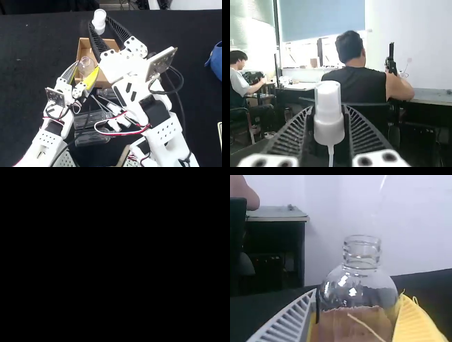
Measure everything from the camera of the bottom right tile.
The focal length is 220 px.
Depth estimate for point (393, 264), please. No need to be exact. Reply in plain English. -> 1231 millimeters, roughly.
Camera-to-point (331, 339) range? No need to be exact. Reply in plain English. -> Roughly 113 millimeters from the viewpoint.
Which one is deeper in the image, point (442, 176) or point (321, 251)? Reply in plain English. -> Point (321, 251) is the farther one.
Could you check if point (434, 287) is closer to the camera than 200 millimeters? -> no
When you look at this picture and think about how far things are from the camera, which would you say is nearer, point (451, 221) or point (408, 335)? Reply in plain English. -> Point (408, 335) is nearer.
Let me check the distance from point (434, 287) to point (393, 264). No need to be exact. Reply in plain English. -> Around 701 millimeters, point to point.
